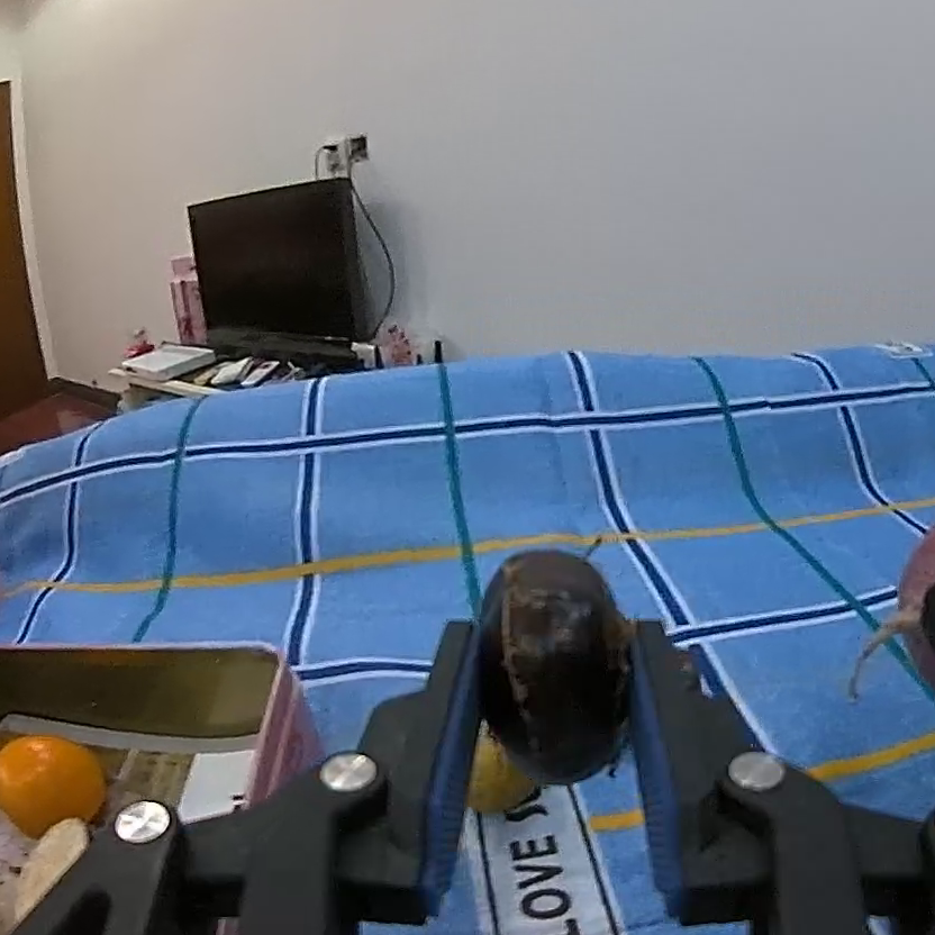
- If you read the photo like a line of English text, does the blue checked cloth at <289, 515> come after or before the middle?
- before
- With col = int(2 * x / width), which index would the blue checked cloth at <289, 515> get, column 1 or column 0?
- column 0
